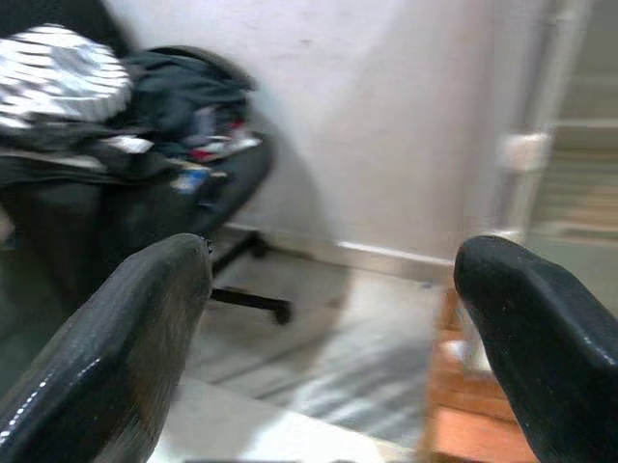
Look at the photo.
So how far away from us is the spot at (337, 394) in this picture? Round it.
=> The spot at (337, 394) sits about 0.91 m away.
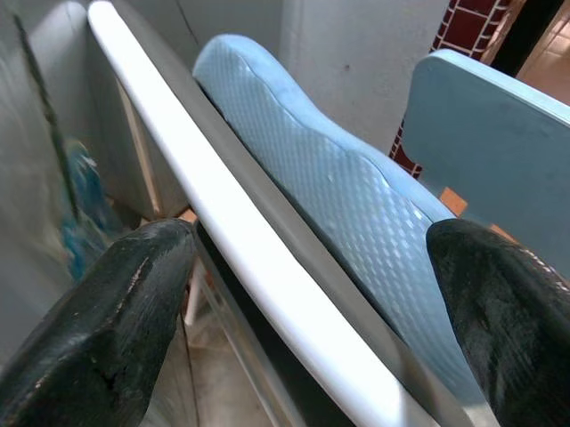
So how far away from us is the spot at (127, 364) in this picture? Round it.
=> The spot at (127, 364) sits about 0.07 m away.
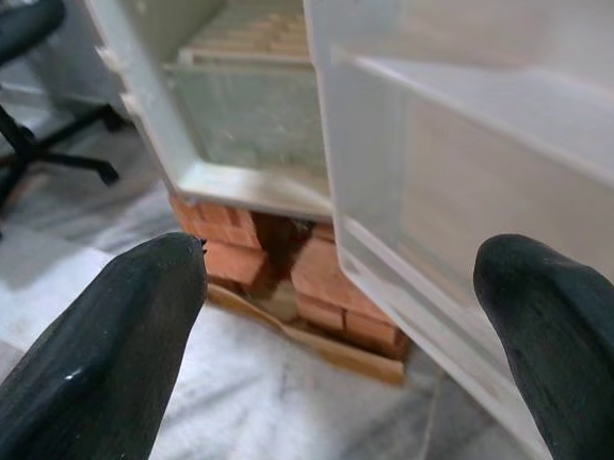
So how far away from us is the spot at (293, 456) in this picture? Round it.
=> The spot at (293, 456) sits about 0.75 m away.
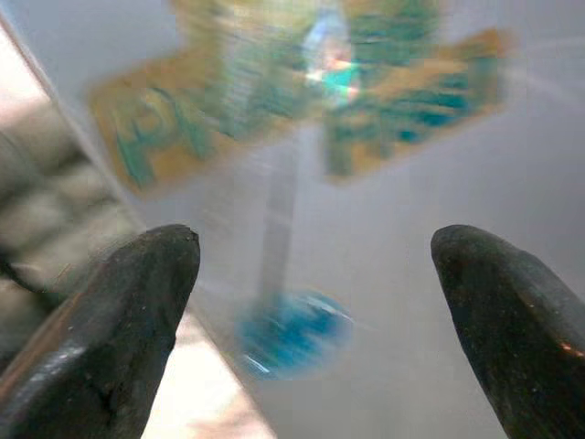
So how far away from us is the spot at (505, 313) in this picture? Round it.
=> The spot at (505, 313) sits about 0.07 m away.
